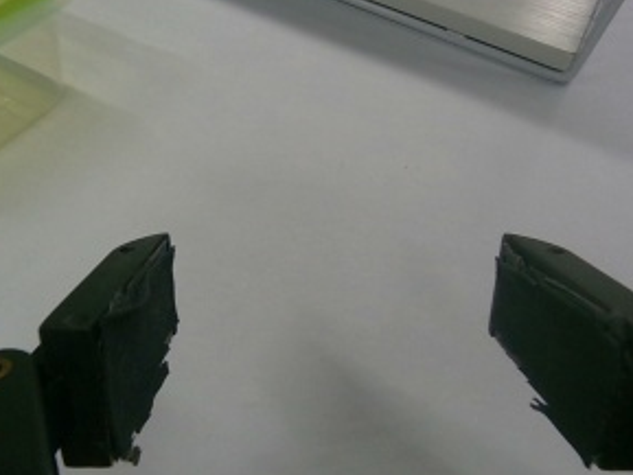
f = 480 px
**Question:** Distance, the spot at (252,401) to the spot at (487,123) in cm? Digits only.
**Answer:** 15.9

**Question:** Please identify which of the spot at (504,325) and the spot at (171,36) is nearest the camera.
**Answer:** spot at (504,325)

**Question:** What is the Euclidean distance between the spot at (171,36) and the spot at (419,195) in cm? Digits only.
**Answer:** 14.5

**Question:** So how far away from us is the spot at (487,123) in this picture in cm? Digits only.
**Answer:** 21.6

